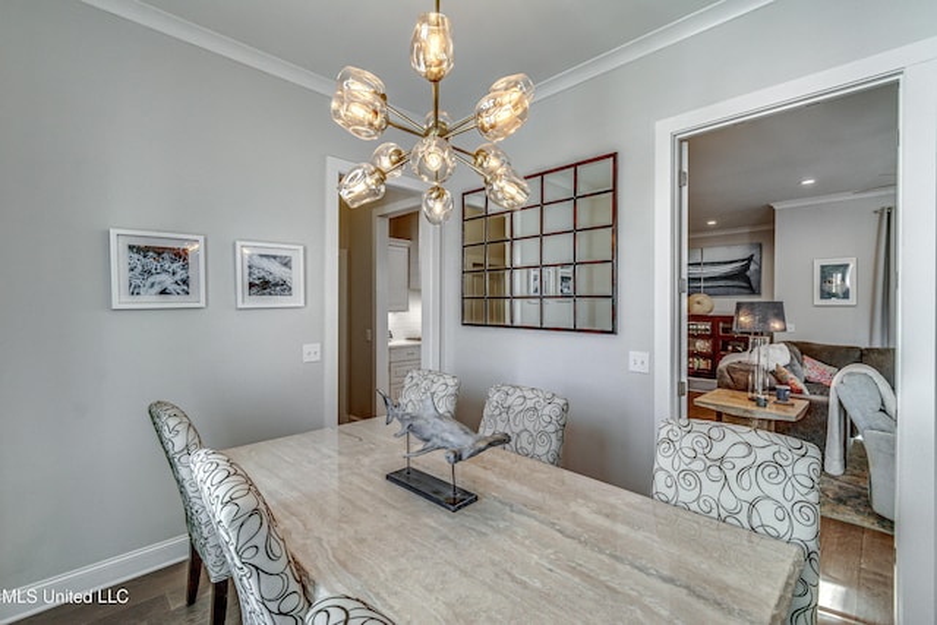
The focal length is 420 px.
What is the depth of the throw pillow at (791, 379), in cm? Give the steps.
Endpoints: (775, 366), (808, 394)
True size: about 41.4 cm
Apparent size = sqrt((808 - 775)^2 + (394 - 366)^2) = 43 px
Distance from the camera = focal length * true size / apparent size = 420 * 41.4 / 43 = 404.4 cm
